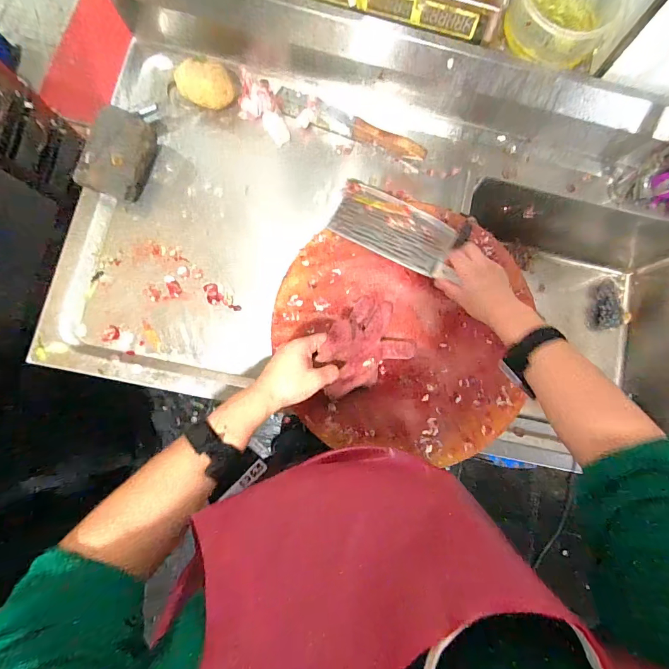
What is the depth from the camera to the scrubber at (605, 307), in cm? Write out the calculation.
Opposite edges: (605, 277), (605, 330)
True size across the view ≈ 12.9 cm
Apparent size = 330 − 277 = 53 px
Focal length ≈ 370 px
Distance from the camera = focal length × true size ÷ apparent size = 370 × 12.9 ÷ 53 = 90.1 cm
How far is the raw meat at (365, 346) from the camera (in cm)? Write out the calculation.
Opposite edges: (329, 397), (412, 340)
True size across the view ≈ 14.3 cm
Apparent size = √((412 − 329)² + (397 − 340)²) = 101 px
Distance from the camera = focal length × true size ÷ apparent size = 370 × 14.3 ÷ 101 = 52.4 cm
